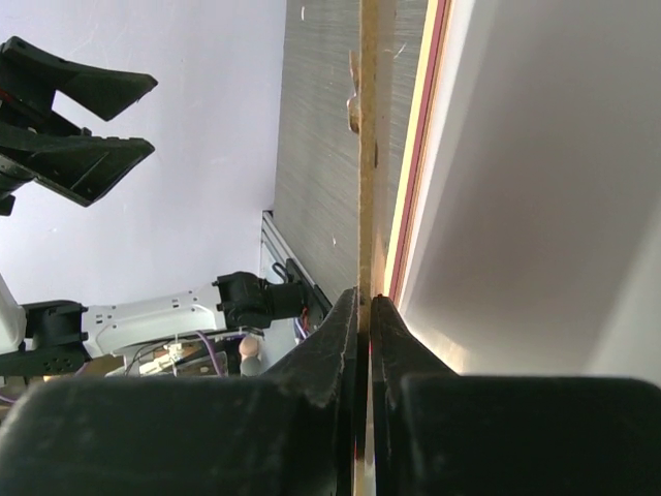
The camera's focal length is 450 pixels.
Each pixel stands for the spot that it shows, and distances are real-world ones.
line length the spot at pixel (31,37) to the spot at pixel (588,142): 85.0 centimeters.
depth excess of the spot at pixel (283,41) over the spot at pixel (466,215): 50.3 centimeters.
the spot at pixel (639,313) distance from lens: 24.8 centimeters.
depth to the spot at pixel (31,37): 76.1 centimeters.
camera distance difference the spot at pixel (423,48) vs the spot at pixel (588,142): 12.8 centimeters.
